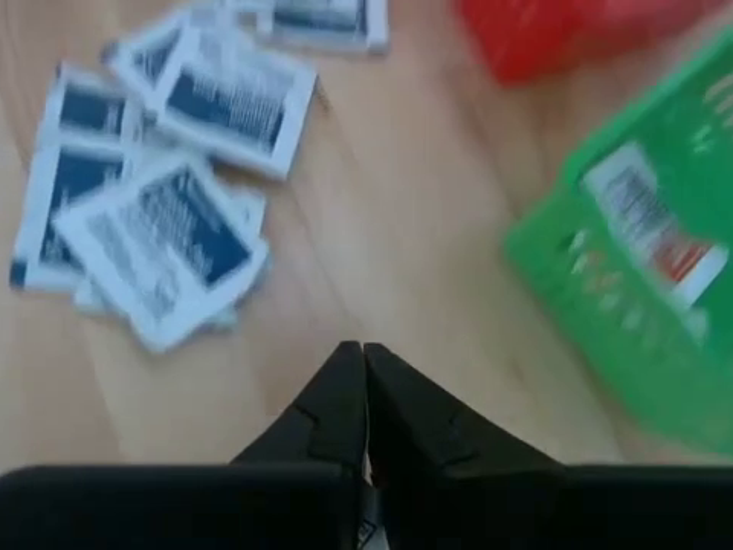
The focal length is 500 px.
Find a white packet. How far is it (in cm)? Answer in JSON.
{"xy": [170, 252], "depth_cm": 15.2}
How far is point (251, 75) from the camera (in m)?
0.176
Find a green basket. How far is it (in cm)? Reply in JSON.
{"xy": [697, 352], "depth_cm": 13.1}
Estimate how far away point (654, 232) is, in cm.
19.6
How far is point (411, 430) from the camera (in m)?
0.068
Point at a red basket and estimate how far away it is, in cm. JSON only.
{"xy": [539, 35], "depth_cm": 17.6}
